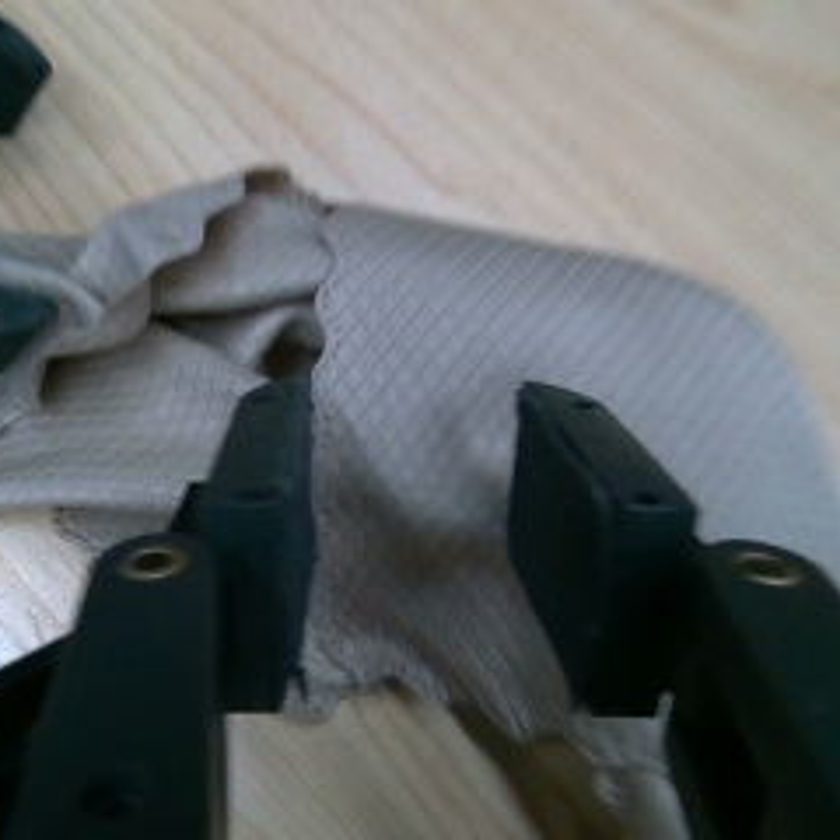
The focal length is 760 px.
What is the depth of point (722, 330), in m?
0.104
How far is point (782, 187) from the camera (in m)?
0.168
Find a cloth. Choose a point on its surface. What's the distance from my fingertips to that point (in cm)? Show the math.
Where the fingertips would meet: at (412, 464), depth: about 11.2 cm
Cloth: at (232, 285), depth: about 10.9 cm
Ahead = object depth - fingertip depth = 10.9 - 11.2 = -0.3 cm
Right of the fingertips: about -2.6 cm
Down from the fingertips: about -2.6 cm
Total distance = sqrt(ahead^2 + right^2 + down^2) = sqrt((-0.3)^2 + (-2.6)^2 + (-2.6)^2) = 3.7 cm
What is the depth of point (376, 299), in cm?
10.3
